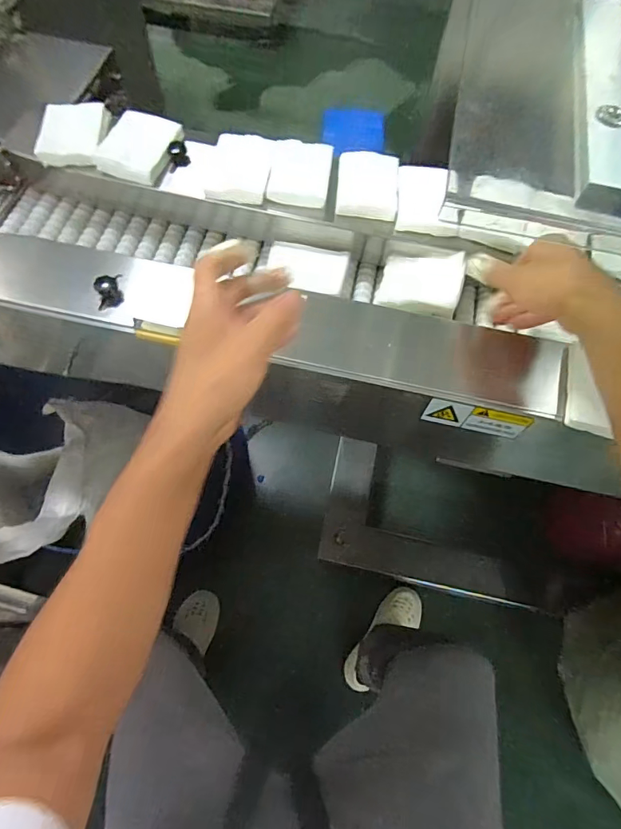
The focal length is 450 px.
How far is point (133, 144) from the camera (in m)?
0.566
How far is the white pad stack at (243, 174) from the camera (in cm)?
56.8
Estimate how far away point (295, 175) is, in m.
0.555
